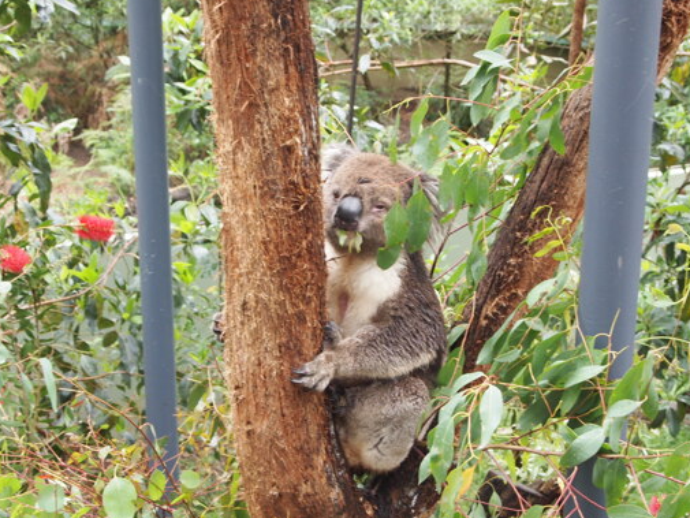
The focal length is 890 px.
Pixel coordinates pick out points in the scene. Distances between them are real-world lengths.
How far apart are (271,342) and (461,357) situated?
17.3 inches

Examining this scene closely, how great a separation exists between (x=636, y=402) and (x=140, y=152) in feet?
3.61

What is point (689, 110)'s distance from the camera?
18.6 feet

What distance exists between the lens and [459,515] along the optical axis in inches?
78.8

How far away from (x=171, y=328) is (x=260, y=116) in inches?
24.2

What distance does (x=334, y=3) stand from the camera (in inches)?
237

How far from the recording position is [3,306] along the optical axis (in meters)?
2.35

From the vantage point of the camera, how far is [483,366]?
1907mm

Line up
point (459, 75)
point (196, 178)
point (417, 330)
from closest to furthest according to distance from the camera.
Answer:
1. point (417, 330)
2. point (196, 178)
3. point (459, 75)

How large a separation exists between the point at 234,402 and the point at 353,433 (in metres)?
0.40

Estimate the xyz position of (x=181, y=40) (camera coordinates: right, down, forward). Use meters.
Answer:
(-0.49, -0.65, 2.67)

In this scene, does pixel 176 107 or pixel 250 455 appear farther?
pixel 176 107

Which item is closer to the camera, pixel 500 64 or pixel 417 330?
pixel 500 64

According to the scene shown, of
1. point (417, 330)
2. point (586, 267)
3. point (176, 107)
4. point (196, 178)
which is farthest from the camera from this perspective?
point (196, 178)

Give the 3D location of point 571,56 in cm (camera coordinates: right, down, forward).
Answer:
(53, -48, 210)

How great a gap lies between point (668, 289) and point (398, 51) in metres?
4.12

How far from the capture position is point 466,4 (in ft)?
20.5

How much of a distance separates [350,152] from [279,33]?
0.80 m

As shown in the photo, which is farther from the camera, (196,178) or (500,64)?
(196,178)

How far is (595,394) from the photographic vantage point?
4.61ft

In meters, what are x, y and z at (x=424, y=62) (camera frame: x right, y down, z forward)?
(0.21, -0.53, 2.38)

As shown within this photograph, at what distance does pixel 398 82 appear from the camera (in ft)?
21.8

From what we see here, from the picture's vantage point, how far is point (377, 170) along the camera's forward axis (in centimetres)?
211
